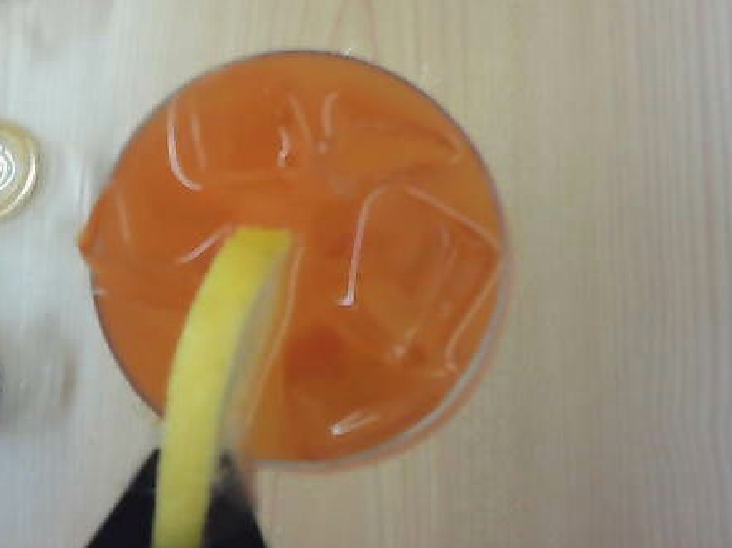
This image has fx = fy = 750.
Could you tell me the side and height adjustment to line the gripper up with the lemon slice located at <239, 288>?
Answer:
Right 0.3 in and up 0.9 in
